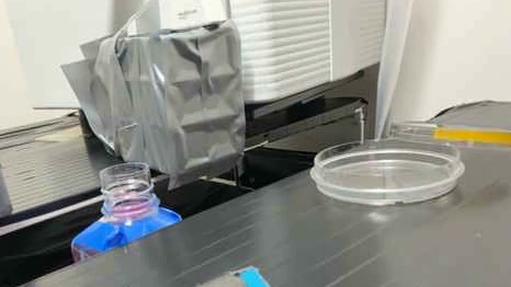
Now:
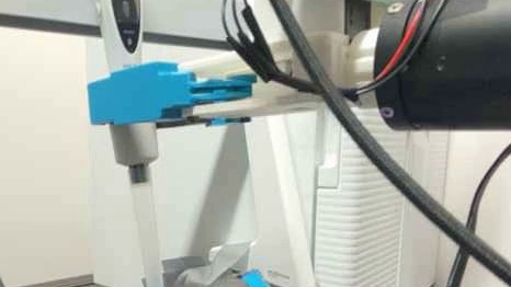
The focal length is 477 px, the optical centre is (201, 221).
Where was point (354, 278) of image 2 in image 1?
[272, 14]
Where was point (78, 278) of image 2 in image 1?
[28, 125]
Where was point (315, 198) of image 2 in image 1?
out of view
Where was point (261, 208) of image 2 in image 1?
out of view
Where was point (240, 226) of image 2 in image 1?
out of view
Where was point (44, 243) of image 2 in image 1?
out of view
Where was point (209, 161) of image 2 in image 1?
out of view
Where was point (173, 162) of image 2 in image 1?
out of view
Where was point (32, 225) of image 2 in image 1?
out of view
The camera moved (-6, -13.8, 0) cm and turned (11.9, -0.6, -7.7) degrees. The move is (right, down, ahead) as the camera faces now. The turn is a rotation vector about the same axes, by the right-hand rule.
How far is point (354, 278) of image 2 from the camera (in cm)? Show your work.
Same point in image 1: (272, 14)
Lens distortion: small
With the camera's turn undone = (272, 14) rotated by (-11.9, 0.6, 7.7) degrees = (292, 134)
Disparity in y = 134 - 278 = -144 px
Pixels from centre = 134 - 221 = -87 px
Depth = (focal length * move down - pixels from centre * move ahead) / disparity = (477 * (-13.8) - (-87) * 0) / (-144) = (-6582.6 - 0) / (-144) = -6582.6 / (-144) = 45.7 cm
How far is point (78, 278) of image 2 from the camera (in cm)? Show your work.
Same point in image 1: (28, 125)
Lens distortion: small
With the camera's turn undone = (28, 125) rotated by (-11.9, 0.6, 7.7) degrees = (45, 204)
Disparity in y = 204 - 278 = -74 px
Pixels from centre = 204 - 221 = -17 px
Depth = (focal length * move down - pixels from centre * move ahead) / disparity = (477 * (-13.8) - (-17) * 0) / (-74) = (-6582.6 - 0) / (-74) = -6582.6 / (-74) = 89.0 cm
